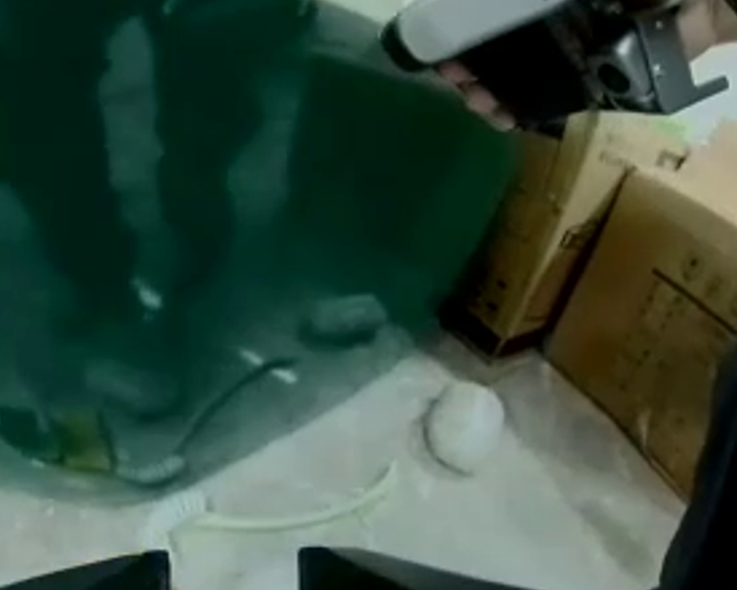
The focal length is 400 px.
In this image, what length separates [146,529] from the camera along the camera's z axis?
0.38 meters

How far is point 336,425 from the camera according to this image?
660 mm

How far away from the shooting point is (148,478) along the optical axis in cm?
41.5

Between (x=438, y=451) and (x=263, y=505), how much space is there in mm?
288

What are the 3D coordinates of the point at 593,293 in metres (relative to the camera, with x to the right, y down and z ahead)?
(0.475, -0.012, 0.869)

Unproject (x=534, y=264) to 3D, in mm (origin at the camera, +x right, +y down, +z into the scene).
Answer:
(313, -61, 795)

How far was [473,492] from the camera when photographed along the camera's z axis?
611 millimetres

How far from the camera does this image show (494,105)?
21.7 cm

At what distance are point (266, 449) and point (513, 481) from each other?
41.0 centimetres

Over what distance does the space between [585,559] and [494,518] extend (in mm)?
165

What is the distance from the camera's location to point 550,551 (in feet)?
1.81

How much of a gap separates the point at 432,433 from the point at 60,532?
0.58 meters

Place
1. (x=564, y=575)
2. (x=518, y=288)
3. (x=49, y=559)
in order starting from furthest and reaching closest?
(x=518, y=288) > (x=564, y=575) > (x=49, y=559)

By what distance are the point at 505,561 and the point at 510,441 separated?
0.24 meters

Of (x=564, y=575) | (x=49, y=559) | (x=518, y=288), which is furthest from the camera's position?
(x=518, y=288)

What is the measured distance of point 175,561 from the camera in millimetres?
392

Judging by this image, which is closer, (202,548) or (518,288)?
(202,548)

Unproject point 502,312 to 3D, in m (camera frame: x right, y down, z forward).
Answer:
(0.276, 0.032, 0.869)

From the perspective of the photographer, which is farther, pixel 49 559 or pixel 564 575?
pixel 564 575

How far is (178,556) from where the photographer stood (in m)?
0.40

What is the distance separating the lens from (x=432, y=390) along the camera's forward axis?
791 millimetres

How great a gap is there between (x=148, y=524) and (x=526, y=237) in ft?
2.57
